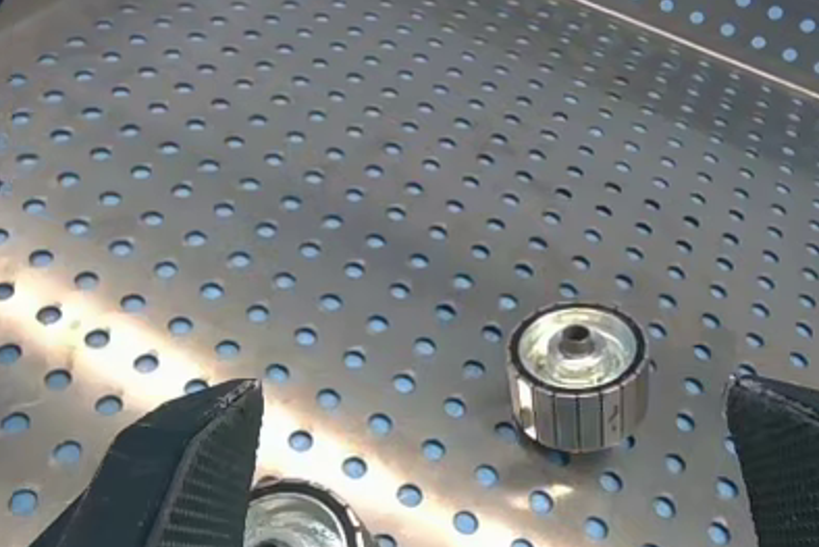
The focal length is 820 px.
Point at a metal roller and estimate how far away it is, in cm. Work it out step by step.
Pixel: (574, 354)
Edge pixels: (577, 304), (577, 450)
Size in pixels = 450 - 304 = 146 px
Physical size ≈ 4.3 cm
Depth = focal length × physical size / size in pixels = 820 × 4.3 / 146 = 24.2 cm
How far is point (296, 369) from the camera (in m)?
0.24
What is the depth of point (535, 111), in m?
0.36
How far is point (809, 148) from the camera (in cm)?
39.0
